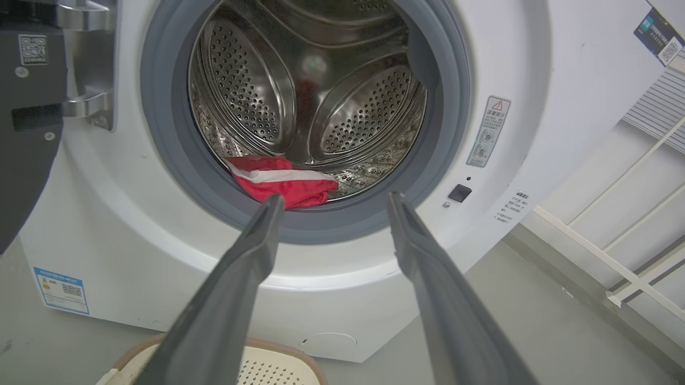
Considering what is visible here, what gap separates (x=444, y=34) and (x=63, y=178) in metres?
0.424

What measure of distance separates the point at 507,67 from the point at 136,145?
0.400 meters

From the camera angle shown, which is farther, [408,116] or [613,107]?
[408,116]

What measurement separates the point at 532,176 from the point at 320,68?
48.2 centimetres

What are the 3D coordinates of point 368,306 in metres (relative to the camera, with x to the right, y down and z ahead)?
(0.047, 0.203, 0.446)

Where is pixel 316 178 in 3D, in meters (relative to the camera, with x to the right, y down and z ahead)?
(-0.040, -0.013, 0.434)

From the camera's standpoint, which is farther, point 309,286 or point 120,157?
point 309,286

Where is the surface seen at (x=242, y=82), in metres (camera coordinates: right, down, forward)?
(-0.233, -0.249, 0.628)

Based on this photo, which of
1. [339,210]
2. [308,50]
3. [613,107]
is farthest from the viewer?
[308,50]

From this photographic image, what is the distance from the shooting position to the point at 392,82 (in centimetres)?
64.6

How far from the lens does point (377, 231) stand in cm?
38.0

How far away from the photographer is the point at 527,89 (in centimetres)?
26.7

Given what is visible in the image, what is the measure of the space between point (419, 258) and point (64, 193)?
40.3 centimetres

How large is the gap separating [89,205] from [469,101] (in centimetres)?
44.7

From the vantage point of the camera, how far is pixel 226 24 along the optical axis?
1.864 feet

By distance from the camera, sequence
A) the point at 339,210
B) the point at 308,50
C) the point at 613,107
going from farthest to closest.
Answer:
the point at 308,50 → the point at 339,210 → the point at 613,107

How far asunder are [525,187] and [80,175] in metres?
0.516

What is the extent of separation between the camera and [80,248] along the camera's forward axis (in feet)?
1.115

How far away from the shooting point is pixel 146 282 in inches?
15.09

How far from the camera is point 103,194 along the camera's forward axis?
29.9 cm

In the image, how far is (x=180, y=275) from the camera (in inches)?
14.81

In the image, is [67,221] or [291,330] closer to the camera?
[67,221]

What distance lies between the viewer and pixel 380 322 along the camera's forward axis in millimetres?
479
